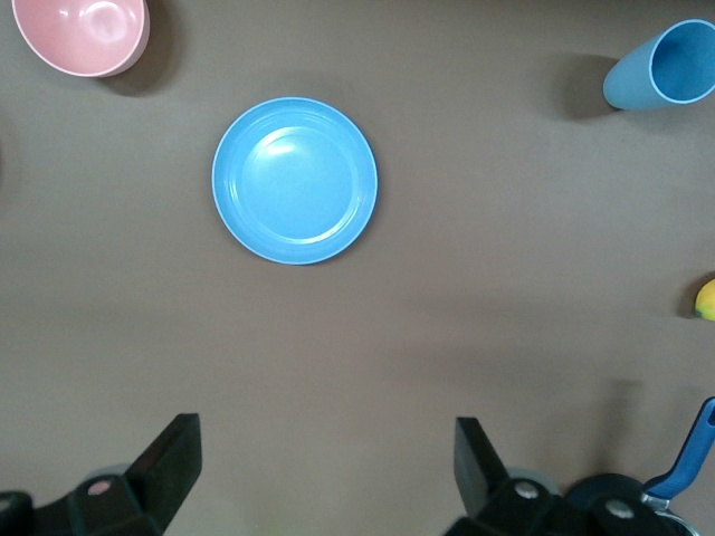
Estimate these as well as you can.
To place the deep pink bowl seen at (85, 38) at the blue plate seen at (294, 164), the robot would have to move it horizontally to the right in the image.
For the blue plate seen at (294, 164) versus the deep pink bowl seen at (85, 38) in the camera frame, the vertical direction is down.
